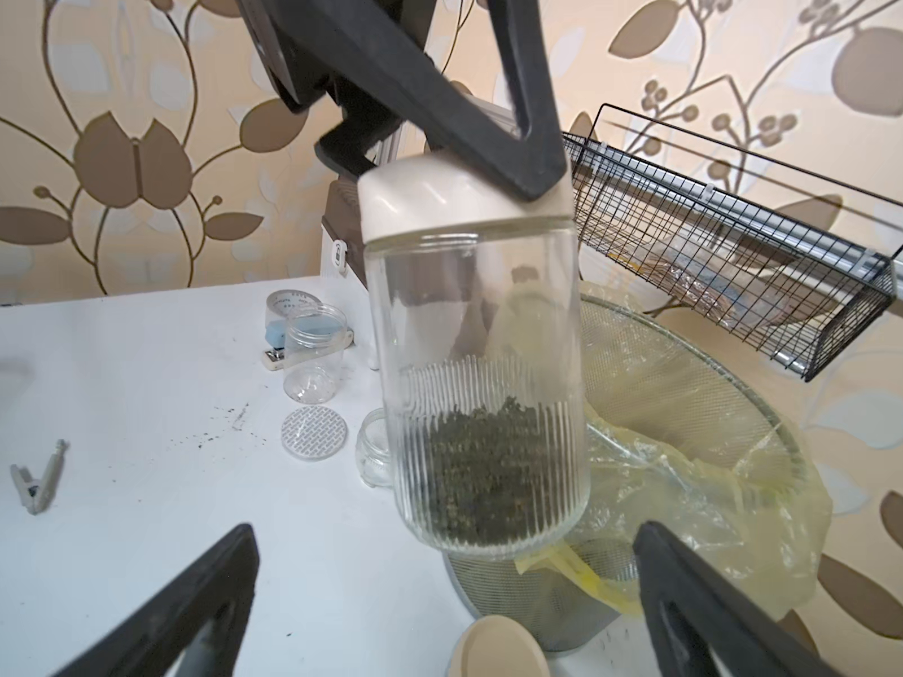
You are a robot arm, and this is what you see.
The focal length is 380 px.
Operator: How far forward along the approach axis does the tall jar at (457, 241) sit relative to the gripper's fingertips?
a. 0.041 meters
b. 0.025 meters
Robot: a
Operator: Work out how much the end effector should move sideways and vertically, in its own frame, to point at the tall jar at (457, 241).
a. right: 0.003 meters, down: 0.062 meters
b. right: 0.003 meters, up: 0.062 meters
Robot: b
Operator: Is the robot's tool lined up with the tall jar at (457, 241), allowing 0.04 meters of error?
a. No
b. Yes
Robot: a
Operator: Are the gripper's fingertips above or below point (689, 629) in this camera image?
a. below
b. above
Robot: b
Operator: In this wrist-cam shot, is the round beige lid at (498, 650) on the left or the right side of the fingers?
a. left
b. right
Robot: b
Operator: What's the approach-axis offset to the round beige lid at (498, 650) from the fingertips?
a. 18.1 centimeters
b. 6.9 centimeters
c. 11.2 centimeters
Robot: c
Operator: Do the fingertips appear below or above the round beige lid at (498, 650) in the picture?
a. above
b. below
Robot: a
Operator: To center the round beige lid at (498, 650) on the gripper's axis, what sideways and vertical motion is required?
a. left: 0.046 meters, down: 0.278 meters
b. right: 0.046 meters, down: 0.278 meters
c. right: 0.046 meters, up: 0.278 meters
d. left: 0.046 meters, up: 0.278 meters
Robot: b
